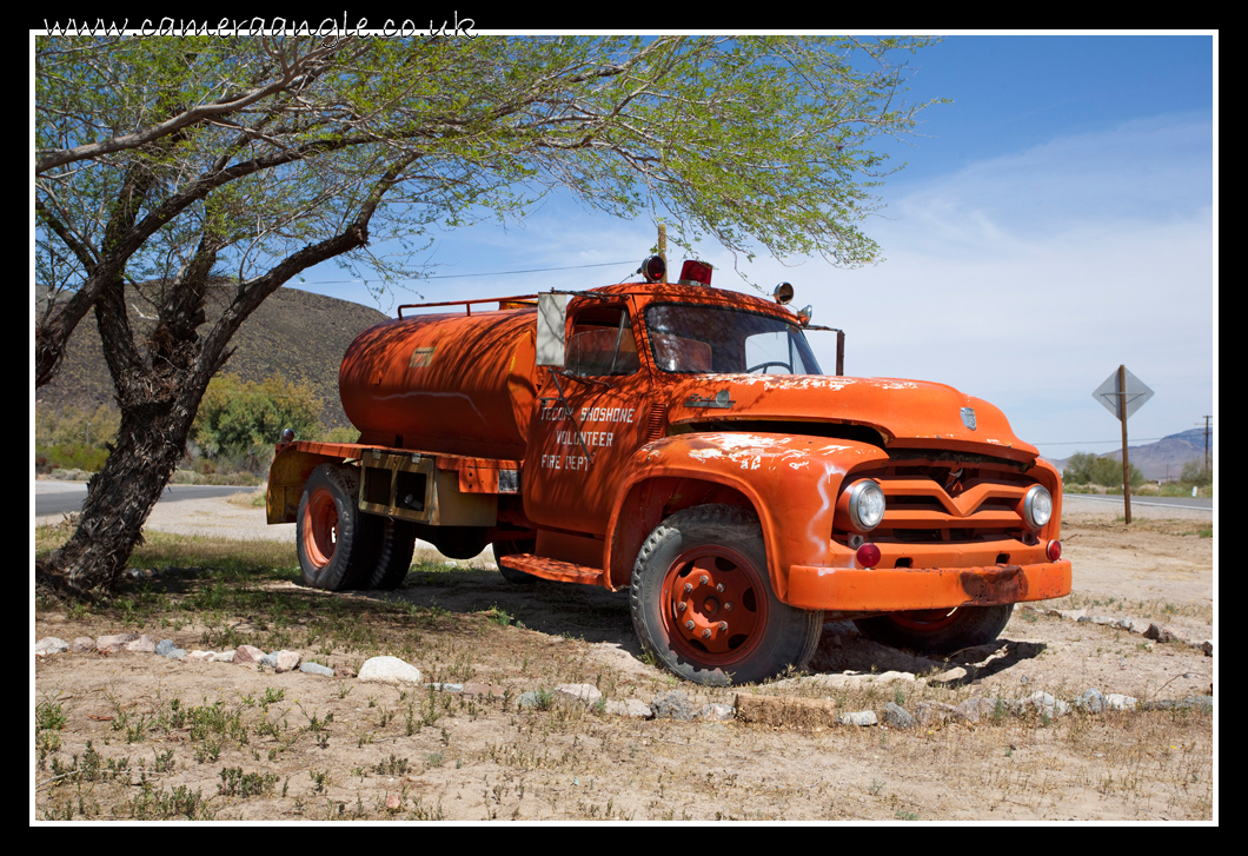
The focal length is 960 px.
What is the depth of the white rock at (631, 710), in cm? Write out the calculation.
Opposite edges: (604, 706), (651, 710)
Physical size ~ 24.6 cm
Size in pixels = sqrt((651 - 604)**2 + (710 - 706)**2) = 47 px
Depth = focal length * physical size / size in pixels = 960 * 24.6 / 47 = 502.5 cm
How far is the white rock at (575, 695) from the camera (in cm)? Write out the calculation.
Opposite edges: (554, 689), (602, 697)
Physical size ~ 27.2 cm
Size in pixels = sqrt((602 - 554)**2 + (697 - 689)**2) = 49 px
Depth = focal length * physical size / size in pixels = 960 * 27.2 / 49 = 532.9 cm
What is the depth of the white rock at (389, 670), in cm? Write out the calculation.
Opposite edges: (357, 673), (422, 679)
Physical size ~ 38.7 cm
Size in pixels = sqrt((422 - 357)**2 + (679 - 673)**2) = 65 px
Depth = focal length * physical size / size in pixels = 960 * 38.7 / 65 = 571.6 cm
